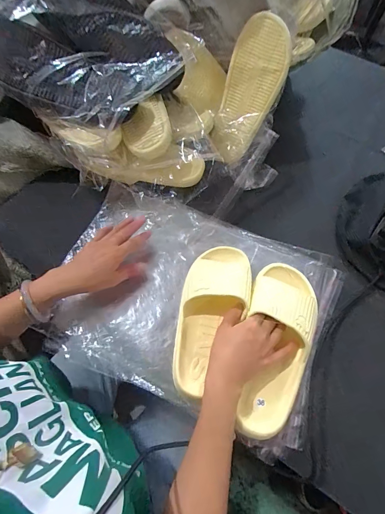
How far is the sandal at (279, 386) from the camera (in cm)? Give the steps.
Edge pixels: (284, 263), (265, 439)
Real size ≈ 25.2 cm
Apparent size = √((284 - 265)² + (439 - 263)²) = 177 px
Focal length ≈ 310 px
Distance from the camera = focal length · real size / apparent size = 310 · 25.2 / 177 = 44.1 cm
